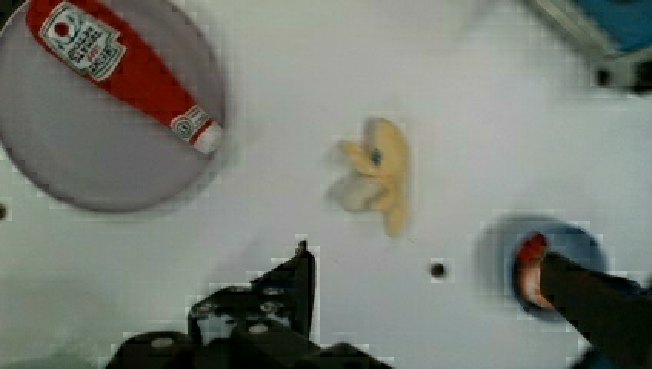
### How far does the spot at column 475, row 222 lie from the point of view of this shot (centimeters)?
Around 52.8 cm.

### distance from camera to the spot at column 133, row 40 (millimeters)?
I'd say 446 mm.

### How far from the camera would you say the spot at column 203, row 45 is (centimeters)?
Somewhere near 48.1 cm.

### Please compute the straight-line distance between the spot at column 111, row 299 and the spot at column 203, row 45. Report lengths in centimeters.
About 29.0 cm.

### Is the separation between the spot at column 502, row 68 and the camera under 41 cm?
nope

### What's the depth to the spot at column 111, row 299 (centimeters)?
About 51.7 cm from the camera.

